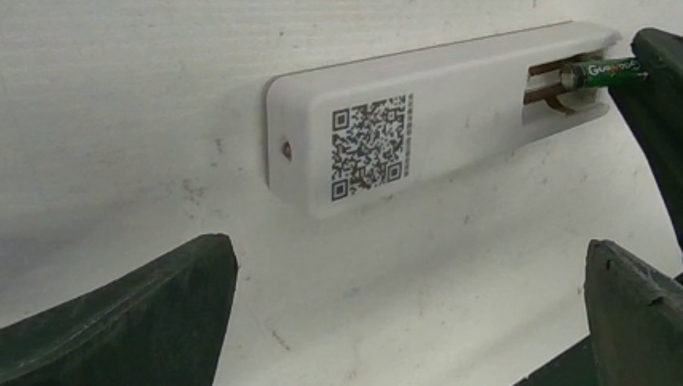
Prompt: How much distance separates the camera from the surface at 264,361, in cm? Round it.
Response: 22 cm.

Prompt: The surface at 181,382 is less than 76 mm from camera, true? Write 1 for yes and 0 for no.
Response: 0

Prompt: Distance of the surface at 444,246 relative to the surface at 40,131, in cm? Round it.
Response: 15 cm.

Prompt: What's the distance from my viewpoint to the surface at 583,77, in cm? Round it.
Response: 24 cm.

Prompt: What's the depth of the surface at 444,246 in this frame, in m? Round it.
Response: 0.26 m.

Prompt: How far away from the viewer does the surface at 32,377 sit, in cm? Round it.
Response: 8 cm.

